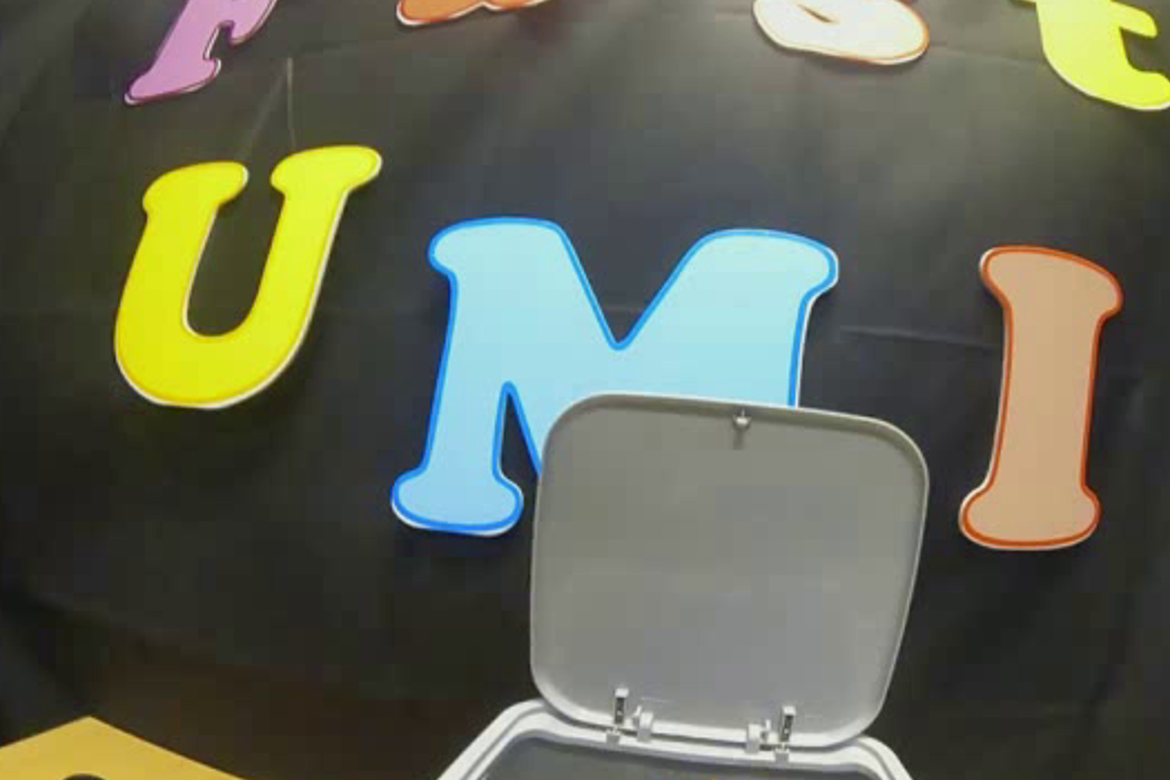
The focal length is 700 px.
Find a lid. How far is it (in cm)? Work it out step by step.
Position in the image: (734, 509)
Edge pixels: (532, 552), (911, 590)
Size in pixels = √((911 - 532)² + (590 - 552)²) = 381 px
Physical size ≈ 18.6 cm
Depth = focal length · physical size / size in pixels = 700 · 18.6 / 381 = 34.2 cm
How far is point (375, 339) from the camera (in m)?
0.556
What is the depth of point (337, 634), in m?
0.576
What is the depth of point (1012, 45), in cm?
55.1
